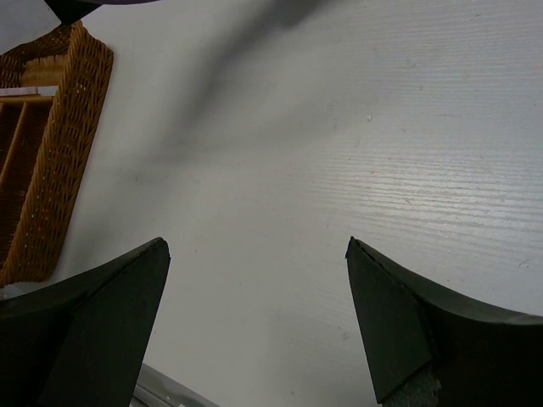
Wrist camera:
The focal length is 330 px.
The estimated depth of the wicker tray near 75,127 from the camera is 0.467 m.
Of the surface at 53,76 and the surface at 410,104, the camera is closer to the surface at 410,104.
Seen from the camera, the surface at 18,42 lies at a depth of 0.247 m.
From the lens, the surface at 33,50 is about 0.586 m away.
Seen from the camera, the surface at 472,287 lies at a depth of 0.230 m.
